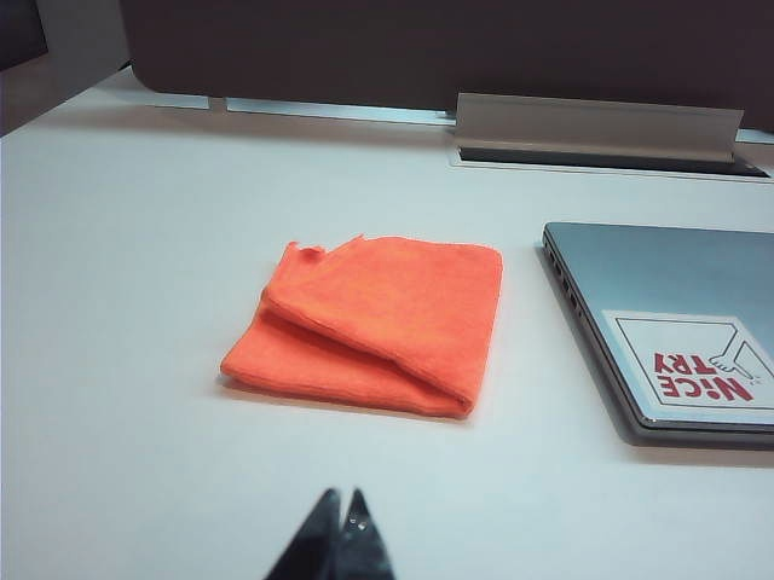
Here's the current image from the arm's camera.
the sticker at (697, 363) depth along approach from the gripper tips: 19.9 cm
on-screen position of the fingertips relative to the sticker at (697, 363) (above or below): below
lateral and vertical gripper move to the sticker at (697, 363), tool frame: right 18.2 cm and down 11.4 cm
